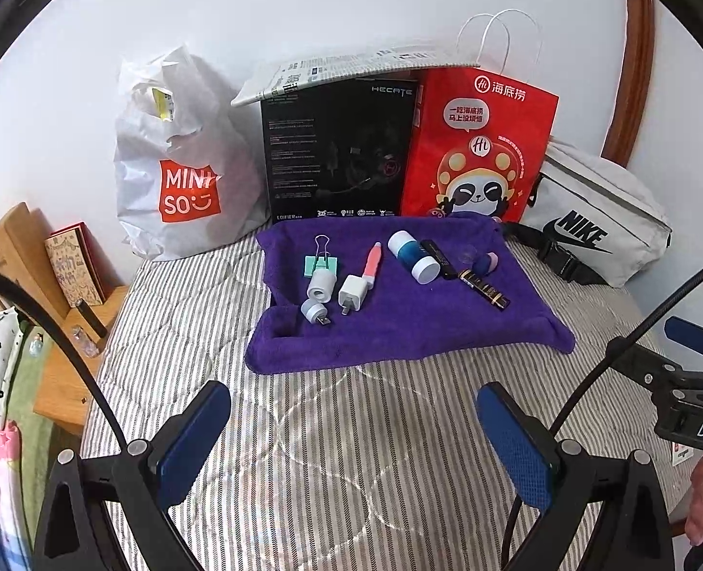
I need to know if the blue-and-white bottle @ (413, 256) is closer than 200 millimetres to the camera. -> No
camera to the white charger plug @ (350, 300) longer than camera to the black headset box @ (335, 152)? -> No
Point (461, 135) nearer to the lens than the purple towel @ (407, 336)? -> No
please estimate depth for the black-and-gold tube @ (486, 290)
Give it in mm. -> 366 millimetres
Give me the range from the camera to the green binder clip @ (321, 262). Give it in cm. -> 37.9 centimetres
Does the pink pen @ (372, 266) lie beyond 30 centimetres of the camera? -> Yes
